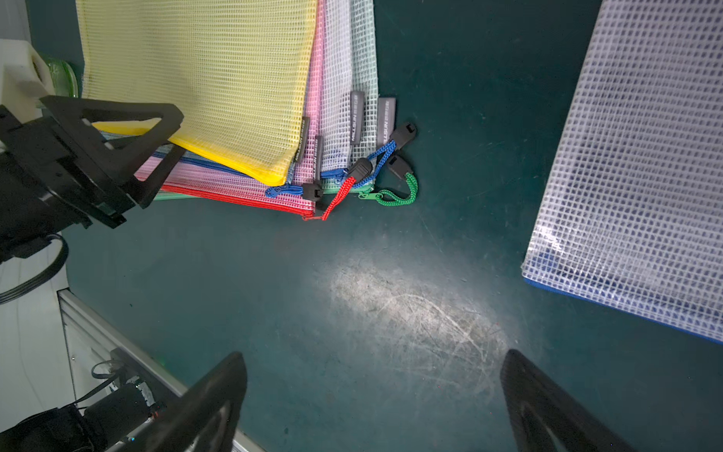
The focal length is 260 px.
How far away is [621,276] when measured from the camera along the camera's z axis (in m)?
0.145

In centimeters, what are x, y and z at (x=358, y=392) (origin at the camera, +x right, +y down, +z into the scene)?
(-0.3, 14.6, 24.7)

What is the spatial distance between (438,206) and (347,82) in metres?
0.108

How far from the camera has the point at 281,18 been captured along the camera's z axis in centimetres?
20.9

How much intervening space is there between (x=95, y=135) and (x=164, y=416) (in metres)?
0.223

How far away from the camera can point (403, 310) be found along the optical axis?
213 millimetres

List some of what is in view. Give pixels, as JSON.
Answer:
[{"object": "white mesh bag", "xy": [641, 185]}]

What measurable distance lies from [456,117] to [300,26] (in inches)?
5.47

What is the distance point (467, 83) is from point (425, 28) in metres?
0.046

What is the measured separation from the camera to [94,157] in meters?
0.189

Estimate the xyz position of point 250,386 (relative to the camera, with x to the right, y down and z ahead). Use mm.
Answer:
(-134, 181, 317)

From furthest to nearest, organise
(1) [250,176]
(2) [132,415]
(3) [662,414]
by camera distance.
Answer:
(2) [132,415] > (1) [250,176] > (3) [662,414]

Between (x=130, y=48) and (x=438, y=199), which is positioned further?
(x=130, y=48)

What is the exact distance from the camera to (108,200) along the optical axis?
20.6cm

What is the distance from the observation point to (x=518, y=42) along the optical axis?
152 millimetres

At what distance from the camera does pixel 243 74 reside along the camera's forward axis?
0.233 metres

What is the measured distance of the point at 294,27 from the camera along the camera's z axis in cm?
20.4

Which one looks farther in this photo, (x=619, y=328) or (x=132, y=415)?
(x=132, y=415)
